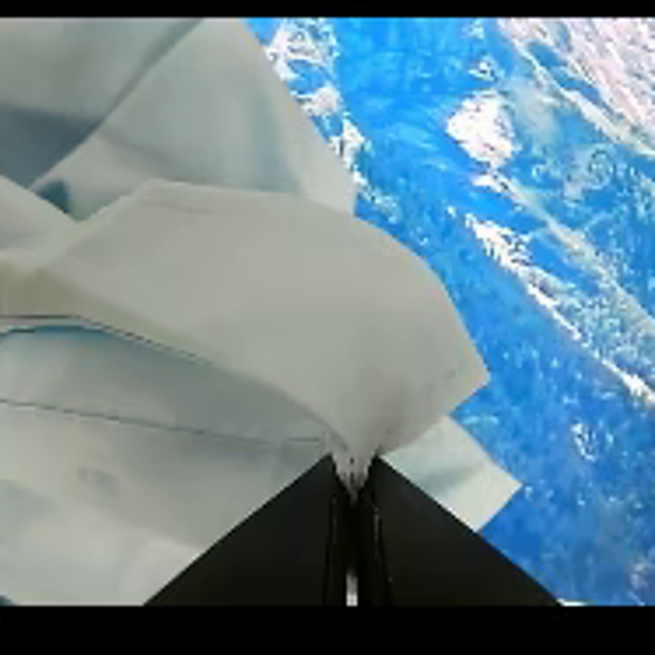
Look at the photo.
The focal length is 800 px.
The spot at (x=373, y=82) is at a depth of 481 millimetres.
A string stretched from the spot at (x=373, y=82) to the spot at (x=632, y=250) would measure 192 millimetres.
The spot at (x=485, y=345) sits 498 millimetres from the camera.
Going straight from the spot at (x=467, y=124) to the spot at (x=274, y=530) covers 409 millimetres.
distance from the spot at (x=527, y=492) to the spot at (x=288, y=43) is roughly 306 millimetres
